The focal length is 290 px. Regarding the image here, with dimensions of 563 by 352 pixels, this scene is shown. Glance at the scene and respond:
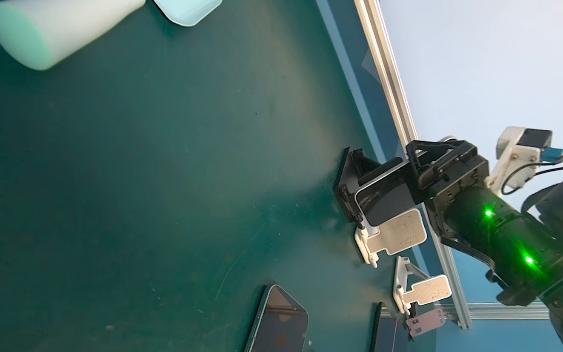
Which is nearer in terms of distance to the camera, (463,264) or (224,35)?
(224,35)

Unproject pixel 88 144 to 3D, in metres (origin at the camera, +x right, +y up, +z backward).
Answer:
(-0.108, 0.015, -0.174)

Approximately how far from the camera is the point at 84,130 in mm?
175

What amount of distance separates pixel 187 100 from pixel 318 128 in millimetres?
214

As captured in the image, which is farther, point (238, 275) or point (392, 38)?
point (392, 38)

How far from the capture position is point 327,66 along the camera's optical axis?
485 millimetres

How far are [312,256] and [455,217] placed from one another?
0.160m

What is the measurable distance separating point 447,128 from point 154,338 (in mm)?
600

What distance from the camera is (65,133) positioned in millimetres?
167

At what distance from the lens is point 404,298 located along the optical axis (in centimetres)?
54.2

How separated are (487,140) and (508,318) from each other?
22.16 inches

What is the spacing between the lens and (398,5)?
0.496 meters

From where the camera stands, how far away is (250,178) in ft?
0.903

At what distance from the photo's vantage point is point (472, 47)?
1.609 ft

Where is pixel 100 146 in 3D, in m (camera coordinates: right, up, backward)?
(-0.104, 0.014, -0.179)

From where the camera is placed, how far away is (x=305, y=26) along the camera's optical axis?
0.448 meters

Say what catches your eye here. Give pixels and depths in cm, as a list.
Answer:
- white stand (397, 233): 42.6 cm
- black phone stand (347, 184): 41.8 cm

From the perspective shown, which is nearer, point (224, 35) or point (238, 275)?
point (238, 275)
